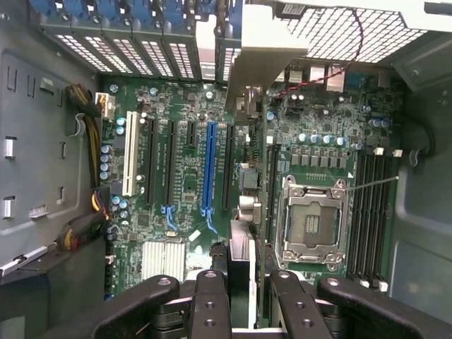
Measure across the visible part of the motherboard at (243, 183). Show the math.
Physical size ≈ 26.5 cm
Edges: (109, 186), (356, 181)
Size in pixels = √((356 − 109)² + (186 − 181)²) = 247 px
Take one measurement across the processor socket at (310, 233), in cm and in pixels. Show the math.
Physical size ≈ 8.3 cm
Edges: (308, 262), (314, 186)
Size in pixels = √((314 − 308)² + (262 − 186)²) = 76 px
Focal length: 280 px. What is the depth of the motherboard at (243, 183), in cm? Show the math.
Distance from the camera = focal length × physical size ÷ size in pixels = 280 × 26.5 ÷ 247 = 30.0 cm
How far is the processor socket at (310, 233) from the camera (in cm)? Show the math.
Distance from the camera = focal length × physical size ÷ size in pixels = 280 × 8.3 ÷ 76 = 30.6 cm
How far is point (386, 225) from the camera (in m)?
0.306
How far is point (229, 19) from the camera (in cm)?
17.7
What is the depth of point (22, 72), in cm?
17.9
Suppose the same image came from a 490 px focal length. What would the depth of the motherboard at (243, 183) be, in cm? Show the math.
Distance from the camera = focal length × physical size ÷ size in pixels = 490 × 26.5 ÷ 247 = 52.6 cm
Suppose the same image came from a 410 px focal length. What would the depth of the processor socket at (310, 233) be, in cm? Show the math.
Distance from the camera = focal length × physical size ÷ size in pixels = 410 × 8.3 ÷ 76 = 44.8 cm
